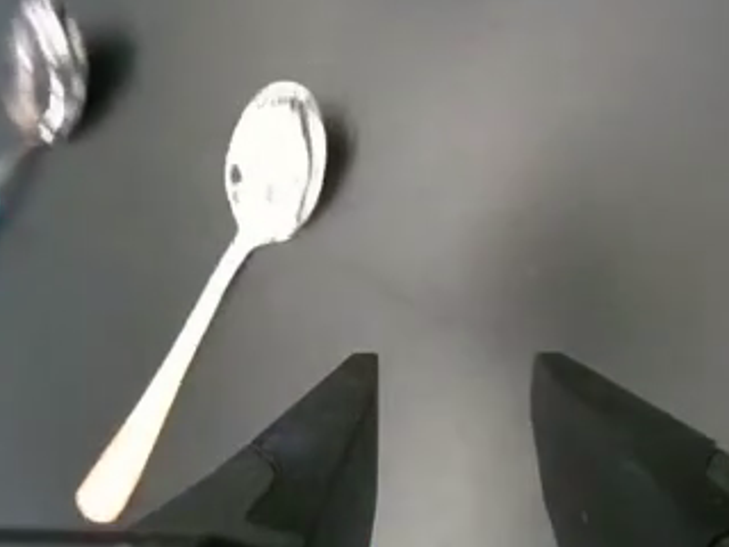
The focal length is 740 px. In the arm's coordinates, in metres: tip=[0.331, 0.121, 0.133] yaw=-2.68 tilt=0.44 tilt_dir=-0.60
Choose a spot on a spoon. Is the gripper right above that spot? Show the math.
Spoon: pixel (42, 99)
Where the gripper would land: (511, 325)
Gap right in the picture: about -0.167 m
Gap up in the picture: about 0.082 m
Picture right, in the arm's axes = (cos(yaw), sin(yaw)) = (cos(-2.68), sin(-2.68)) = (-0.895, -0.445)
Picture up, in the arm's axes = (-sin(yaw), cos(yaw)) = (0.445, -0.895)
Move = gap right * picture right + gap up * picture up = -0.167 * (-0.895, -0.445) + 0.082 * (0.445, -0.895) = (0.186, 0.001) m
New position = tip + move = (0.331, 0.121) + (0.186, 0.001) = (0.517, 0.122) m
Length of the move = sqrt(0.186^2 + 0.001^2) = 0.186 m
Lined up (within 0.02 m)? 0.186 >= 0.02, so no
